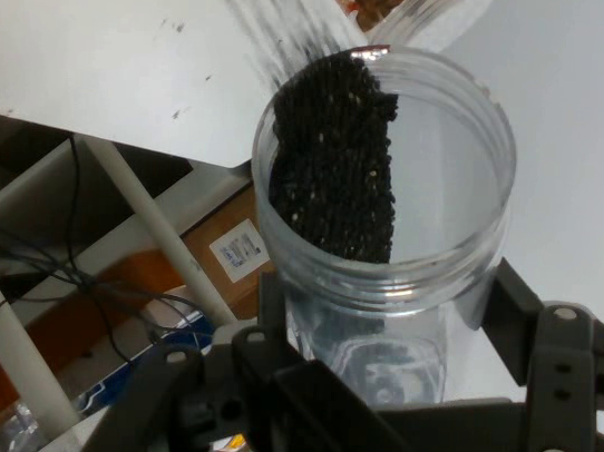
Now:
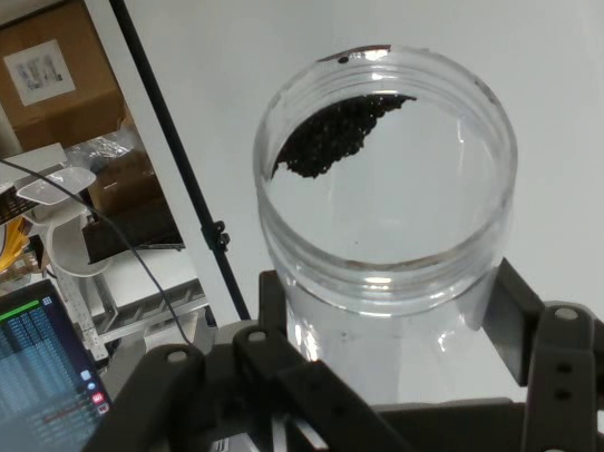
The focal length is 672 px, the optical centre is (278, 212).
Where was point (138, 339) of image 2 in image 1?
out of view
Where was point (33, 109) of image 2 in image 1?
[242, 284]
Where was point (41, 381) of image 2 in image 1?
out of view
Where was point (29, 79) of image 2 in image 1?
[233, 258]
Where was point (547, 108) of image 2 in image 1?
out of view
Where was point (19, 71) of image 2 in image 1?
[224, 254]
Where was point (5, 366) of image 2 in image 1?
out of view
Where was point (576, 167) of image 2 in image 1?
out of view
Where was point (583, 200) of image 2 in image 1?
out of view
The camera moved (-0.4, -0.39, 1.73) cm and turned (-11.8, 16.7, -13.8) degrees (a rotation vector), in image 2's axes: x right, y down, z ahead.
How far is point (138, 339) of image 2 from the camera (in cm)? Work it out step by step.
Match in image 1: out of view, so can't triangulate
Depth by eye ≈ 210.5 cm
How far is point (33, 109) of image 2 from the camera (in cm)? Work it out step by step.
Match in image 1: (242, 284)
Lens distortion: small
With the camera's turn undone = (242, 284) rotated by (11.8, -16.7, 13.8) degrees = (37, 109)
Disparity in x = 37 − 33 = 4 px, too small to triangulate
Depth by eye ≈ 128.4 cm
